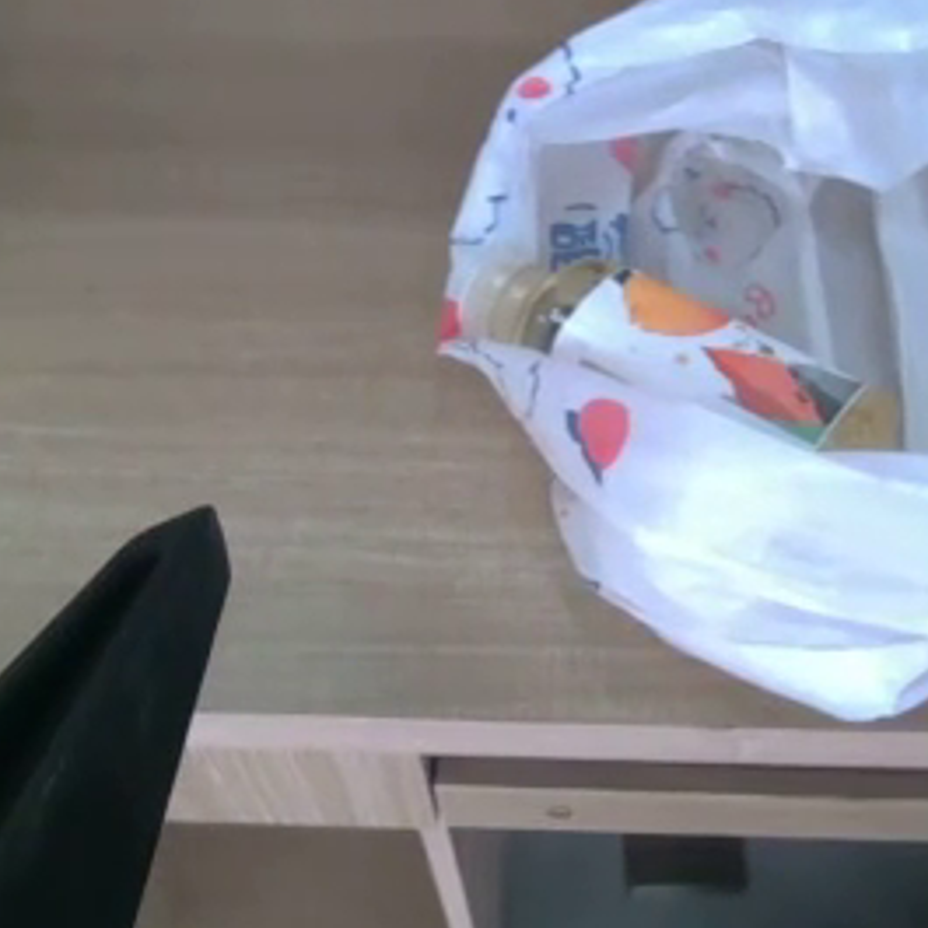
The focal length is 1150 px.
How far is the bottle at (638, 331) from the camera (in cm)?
46.6
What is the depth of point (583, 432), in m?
0.40
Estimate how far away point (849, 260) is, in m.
0.53
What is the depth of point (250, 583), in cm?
43.9
